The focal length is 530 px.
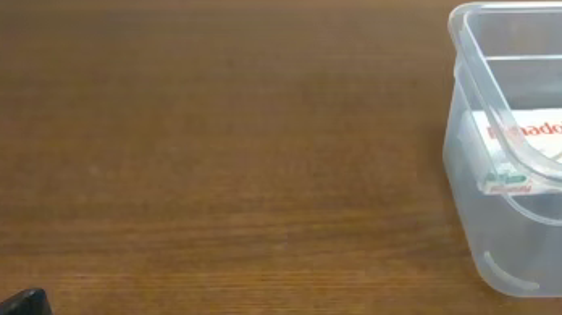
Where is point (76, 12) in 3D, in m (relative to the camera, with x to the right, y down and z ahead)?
(-0.181, -0.130, 0.471)

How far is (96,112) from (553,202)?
0.961 feet

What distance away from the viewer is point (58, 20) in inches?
18.19

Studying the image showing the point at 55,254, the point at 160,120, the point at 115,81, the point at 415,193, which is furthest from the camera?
the point at 115,81

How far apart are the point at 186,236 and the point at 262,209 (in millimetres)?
45

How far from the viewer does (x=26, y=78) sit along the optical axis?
0.400m

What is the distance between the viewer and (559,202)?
8.14 inches

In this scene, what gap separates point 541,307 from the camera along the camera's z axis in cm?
25.5

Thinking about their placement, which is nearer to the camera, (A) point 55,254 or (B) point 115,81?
(A) point 55,254

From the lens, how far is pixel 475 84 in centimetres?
23.1

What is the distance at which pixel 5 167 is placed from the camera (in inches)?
13.17

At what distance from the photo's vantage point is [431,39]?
43.0cm

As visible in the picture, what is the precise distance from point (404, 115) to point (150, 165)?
0.565 ft

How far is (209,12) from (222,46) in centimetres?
5.8

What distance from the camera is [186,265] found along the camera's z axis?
11.00 inches

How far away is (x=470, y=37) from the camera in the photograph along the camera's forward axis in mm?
249

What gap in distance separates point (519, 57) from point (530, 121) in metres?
0.039

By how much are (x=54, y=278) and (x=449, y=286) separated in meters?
0.201

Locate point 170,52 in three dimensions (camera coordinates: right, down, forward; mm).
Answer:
(-88, -84, 422)

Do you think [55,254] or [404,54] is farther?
[404,54]

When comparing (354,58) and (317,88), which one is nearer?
(317,88)

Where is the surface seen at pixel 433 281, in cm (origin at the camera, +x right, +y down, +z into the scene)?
(7.9, 6.4, 26.8)

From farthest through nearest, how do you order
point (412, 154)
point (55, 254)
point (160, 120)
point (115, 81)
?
point (115, 81) > point (160, 120) > point (412, 154) > point (55, 254)
